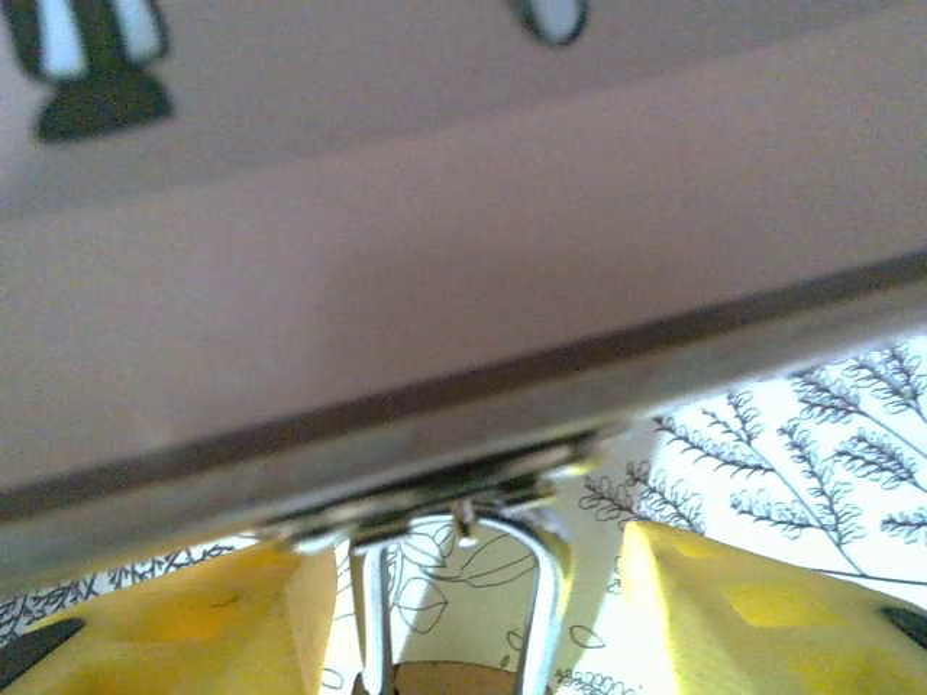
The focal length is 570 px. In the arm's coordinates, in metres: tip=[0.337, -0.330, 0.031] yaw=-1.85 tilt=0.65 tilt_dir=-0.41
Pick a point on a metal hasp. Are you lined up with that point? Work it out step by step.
Metal hasp: at (545, 618)
Where the gripper would land if lowered straight down: (471, 543)
Gap right in the picture ≈ 0.012 m
Gap up in the picture ≈ -0.013 m
Picture right, in the arm's axes = (cos(yaw), sin(yaw)) = (cos(-1.85), sin(-1.85)) = (-0.276, -0.961)
Picture up, in the arm's axes = (-sin(yaw), cos(yaw)) = (0.961, -0.276)
Move = gap right × picture right + gap up × picture up = 0.012 × (-0.276, -0.961) + (-0.013) × (0.961, -0.276) = (-0.016, -0.008) m
Target = tip + move = (0.337, -0.330) + (-0.016, -0.008) = (0.321, -0.338) m
Length of the move = √((-0.016)² + (-0.008)²) = 0.018 m
Lined up (within 0.02 m)? 0.018 < 0.02, so yes
